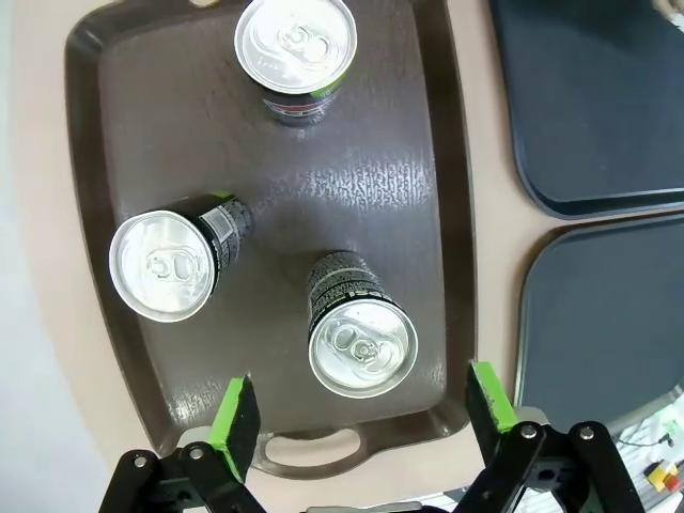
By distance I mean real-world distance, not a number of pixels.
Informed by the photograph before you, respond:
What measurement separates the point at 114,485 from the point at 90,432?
33.5 centimetres

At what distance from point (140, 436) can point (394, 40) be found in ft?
1.361

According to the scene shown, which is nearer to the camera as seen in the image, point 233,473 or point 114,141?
point 233,473

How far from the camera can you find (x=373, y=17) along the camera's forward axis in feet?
0.792

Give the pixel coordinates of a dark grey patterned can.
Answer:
[359,332]

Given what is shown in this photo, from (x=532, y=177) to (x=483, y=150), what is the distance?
5.0 cm

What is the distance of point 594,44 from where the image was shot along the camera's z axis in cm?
26.0

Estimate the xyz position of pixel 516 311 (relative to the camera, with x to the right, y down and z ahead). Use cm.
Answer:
(14.9, 3.2, 32.2)

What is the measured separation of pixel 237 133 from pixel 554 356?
345 mm

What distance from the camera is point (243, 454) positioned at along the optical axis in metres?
0.107

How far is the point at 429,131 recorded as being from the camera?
270 mm

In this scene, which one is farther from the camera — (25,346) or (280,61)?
(25,346)

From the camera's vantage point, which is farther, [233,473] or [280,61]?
[280,61]

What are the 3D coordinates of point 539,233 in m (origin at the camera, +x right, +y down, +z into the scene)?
(0.164, -0.037, 0.305)

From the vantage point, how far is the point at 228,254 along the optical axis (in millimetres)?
190

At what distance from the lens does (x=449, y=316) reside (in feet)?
1.020

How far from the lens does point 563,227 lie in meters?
0.306

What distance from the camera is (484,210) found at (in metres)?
0.292
